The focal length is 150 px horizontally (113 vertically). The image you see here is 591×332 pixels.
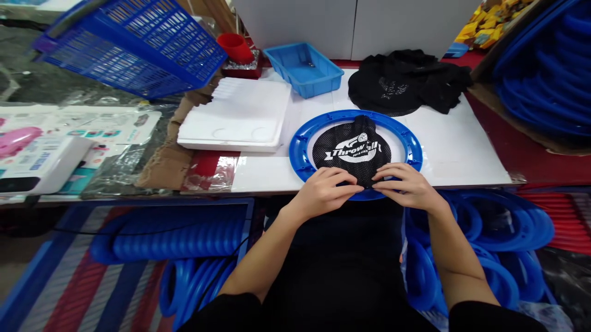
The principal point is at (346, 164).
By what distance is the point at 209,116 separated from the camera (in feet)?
1.016

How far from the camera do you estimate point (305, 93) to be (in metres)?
0.388

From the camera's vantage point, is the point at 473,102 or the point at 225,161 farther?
the point at 473,102

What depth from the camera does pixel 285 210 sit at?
10.57 inches

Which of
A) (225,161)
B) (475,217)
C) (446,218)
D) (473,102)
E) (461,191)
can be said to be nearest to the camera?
(446,218)

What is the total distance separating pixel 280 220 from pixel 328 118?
30.8cm

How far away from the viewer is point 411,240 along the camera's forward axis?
59.0cm

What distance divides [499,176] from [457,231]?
207 millimetres

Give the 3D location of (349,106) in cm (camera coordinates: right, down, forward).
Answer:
(0.7, -20.9, 40.6)

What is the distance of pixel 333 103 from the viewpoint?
0.409 metres

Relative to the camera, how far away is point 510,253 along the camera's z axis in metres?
0.611

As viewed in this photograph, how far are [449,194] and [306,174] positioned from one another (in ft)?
2.291

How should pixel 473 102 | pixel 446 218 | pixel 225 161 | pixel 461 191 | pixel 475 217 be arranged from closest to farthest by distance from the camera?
pixel 446 218 → pixel 225 161 → pixel 473 102 → pixel 475 217 → pixel 461 191

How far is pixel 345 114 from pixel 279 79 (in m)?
0.241

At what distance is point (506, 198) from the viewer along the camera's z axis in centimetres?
60.7

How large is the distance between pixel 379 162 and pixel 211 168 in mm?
358

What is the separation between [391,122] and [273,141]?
0.925 ft

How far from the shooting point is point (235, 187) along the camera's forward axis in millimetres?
302

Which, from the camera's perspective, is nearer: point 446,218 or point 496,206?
point 446,218

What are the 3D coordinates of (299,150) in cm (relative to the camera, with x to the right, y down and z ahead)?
(-10.3, -4.0, 32.4)

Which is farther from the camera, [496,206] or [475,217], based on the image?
[496,206]

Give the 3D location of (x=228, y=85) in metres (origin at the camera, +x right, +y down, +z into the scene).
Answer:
(-0.275, -0.243, 0.348)

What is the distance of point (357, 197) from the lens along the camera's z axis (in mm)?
290
